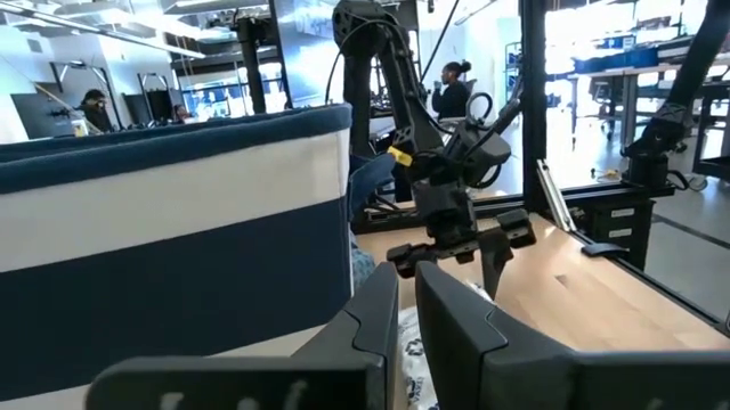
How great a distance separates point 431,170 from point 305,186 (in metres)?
0.359

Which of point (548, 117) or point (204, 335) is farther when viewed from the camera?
point (548, 117)

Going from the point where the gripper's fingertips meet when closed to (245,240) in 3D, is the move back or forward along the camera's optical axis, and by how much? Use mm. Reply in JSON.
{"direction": "forward", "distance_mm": 45}

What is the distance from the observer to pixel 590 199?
71.6cm

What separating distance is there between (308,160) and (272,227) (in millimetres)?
32

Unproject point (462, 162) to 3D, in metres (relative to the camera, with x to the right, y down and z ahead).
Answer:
(0.119, -0.059, 0.465)

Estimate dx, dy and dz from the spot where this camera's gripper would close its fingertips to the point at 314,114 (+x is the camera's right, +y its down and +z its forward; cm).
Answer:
(-3.2, -5.8, 4.3)

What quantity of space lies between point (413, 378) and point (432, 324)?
0.951 ft

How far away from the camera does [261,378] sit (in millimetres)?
36

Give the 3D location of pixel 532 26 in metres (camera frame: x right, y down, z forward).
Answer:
(0.283, -0.314, 0.632)

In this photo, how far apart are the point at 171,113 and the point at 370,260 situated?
170.07 inches

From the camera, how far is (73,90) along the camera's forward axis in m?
3.535

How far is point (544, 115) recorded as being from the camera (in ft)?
2.222

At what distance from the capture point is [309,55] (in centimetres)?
127.9

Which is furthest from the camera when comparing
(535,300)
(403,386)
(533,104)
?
(533,104)

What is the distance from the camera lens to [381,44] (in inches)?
21.23

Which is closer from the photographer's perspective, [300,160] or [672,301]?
[300,160]

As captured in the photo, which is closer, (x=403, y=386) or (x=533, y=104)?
(x=403, y=386)

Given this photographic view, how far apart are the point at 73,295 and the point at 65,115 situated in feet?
14.373

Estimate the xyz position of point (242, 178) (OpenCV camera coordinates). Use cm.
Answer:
(-4.9, -1.2, 14.5)

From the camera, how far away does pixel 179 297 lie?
154mm

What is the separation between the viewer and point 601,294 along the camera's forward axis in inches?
17.51

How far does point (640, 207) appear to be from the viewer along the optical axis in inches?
28.52

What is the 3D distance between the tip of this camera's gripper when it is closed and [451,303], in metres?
0.033

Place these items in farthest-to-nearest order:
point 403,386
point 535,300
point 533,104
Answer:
point 533,104 > point 535,300 > point 403,386

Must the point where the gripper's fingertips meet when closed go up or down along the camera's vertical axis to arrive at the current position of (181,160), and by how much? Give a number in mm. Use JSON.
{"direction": "up", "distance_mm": 37}

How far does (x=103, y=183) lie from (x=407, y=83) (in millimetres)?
471
